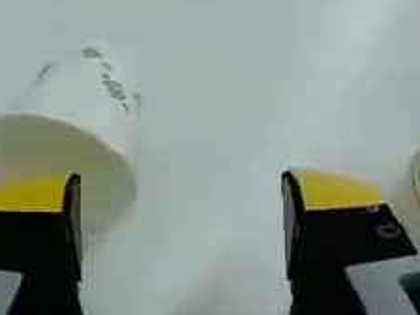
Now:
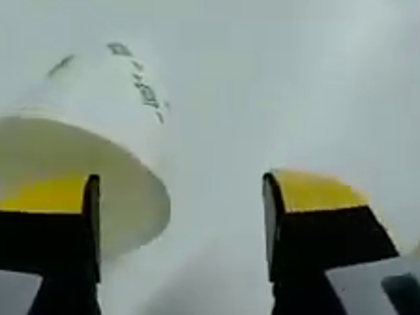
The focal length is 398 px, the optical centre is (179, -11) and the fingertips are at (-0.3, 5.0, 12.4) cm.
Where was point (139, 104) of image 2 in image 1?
[107, 98]
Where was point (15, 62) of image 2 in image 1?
[4, 73]
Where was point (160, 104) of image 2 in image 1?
[127, 96]
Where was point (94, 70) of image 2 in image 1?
[69, 73]
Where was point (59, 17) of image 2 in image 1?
[45, 28]
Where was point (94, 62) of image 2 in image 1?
[70, 67]
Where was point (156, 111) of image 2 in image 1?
[123, 102]
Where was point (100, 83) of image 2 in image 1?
[73, 84]
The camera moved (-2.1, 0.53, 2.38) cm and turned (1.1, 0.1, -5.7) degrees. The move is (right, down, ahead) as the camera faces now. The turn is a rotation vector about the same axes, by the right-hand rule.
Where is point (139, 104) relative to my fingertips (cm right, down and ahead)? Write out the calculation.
Same point in image 1: (107, 98)
Lens distortion: small
Corrected for the turn = (107, 98) rotated by (-1.1, -0.1, 5.7) degrees = (95, 98)
Disparity in x = 95 - 139 = -44 px
Pixels from centre = 95 - 179 = -84 px
Depth = (focal length * move right - pixels from centre * move ahead) / disparity = (398 * (-2.1) - (-84) * 2.38) / (-44) = (-835.8 - (-199.92)) / (-44) = -635.88 / (-44) = 14.5 cm
Right of the camera = (x - centre x) * depth / focal length = (139 - 179) * 14.5 / 398 = -1.5 cm
Down from the camera = (y - centre y) * depth / focal length = (104 - (-11)) * 14.5 / 398 = 4.2 cm
From the fingertips = (right, down, depth) - fingertips = (-1.5, 4.2, 14.5) - (-0.3, 5.0, 12.4) = (-1.2, -0.8, 2.1) cm
Between the fingers? no
